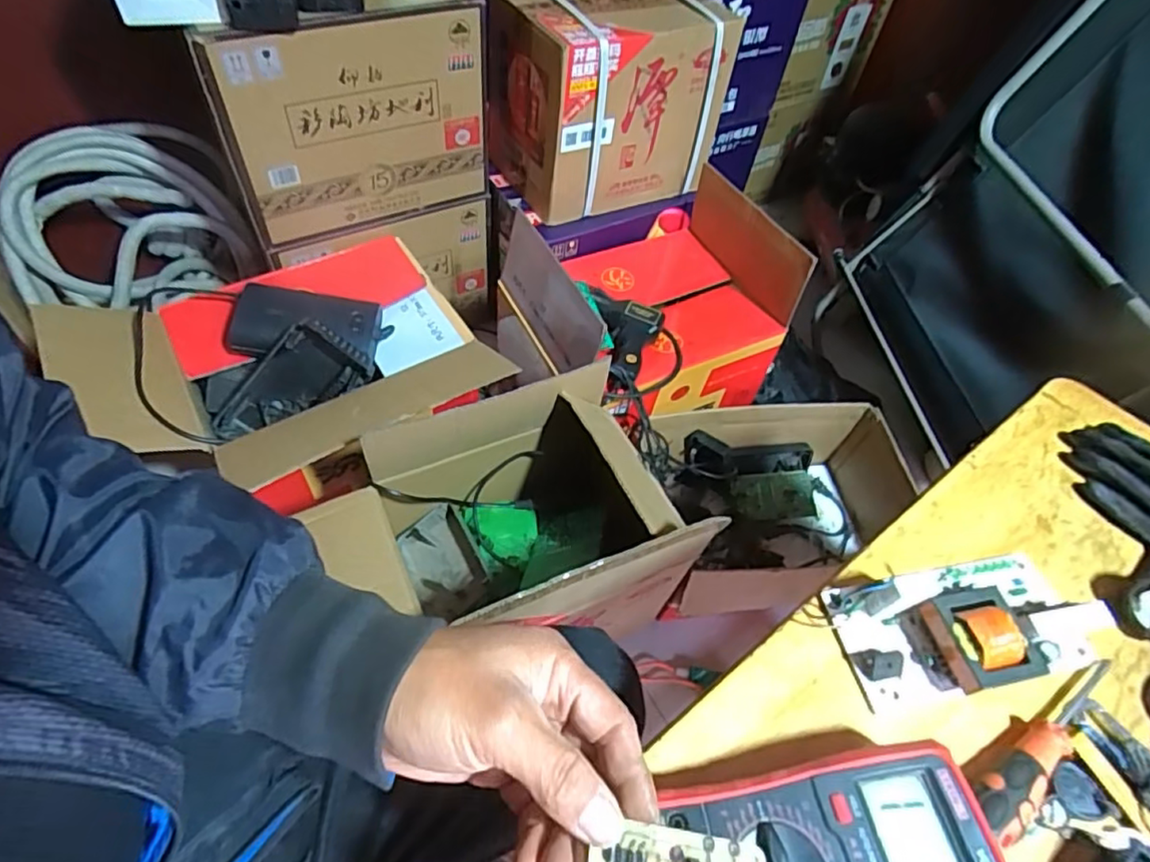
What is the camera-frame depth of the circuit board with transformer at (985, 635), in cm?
39.9
